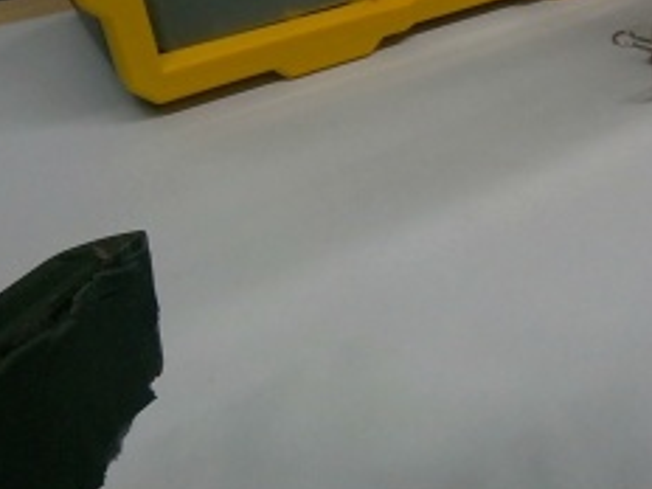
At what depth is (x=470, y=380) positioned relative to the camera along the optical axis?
18.6cm

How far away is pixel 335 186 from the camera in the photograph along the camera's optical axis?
256 millimetres

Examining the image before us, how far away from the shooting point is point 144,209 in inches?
9.97

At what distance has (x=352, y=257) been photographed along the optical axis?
0.745 feet

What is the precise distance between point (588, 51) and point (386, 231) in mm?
185

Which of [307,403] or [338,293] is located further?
[338,293]

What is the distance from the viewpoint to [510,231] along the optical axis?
0.757 ft

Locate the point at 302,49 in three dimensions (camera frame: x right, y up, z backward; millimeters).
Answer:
(-11, 99, -311)

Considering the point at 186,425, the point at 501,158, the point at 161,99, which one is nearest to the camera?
the point at 186,425

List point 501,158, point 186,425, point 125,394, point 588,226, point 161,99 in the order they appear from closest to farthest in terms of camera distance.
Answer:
point 125,394 < point 186,425 < point 588,226 < point 501,158 < point 161,99

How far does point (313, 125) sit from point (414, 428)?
0.161m

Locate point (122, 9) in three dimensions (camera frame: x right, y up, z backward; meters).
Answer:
(-0.083, 0.097, -0.262)

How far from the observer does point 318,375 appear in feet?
0.630

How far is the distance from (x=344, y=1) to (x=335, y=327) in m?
0.195

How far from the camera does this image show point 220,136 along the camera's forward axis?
11.31 inches

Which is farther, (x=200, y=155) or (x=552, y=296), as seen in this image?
(x=200, y=155)

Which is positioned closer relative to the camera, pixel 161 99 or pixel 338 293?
pixel 338 293

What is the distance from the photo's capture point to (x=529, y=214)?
23.7 centimetres

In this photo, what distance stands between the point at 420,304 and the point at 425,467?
0.058 metres

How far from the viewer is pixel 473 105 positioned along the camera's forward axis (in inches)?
11.58

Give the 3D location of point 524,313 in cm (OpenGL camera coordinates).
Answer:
(6.8, -2.4, -20.3)

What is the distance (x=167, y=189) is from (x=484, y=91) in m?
0.161

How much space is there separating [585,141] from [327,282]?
0.466 ft
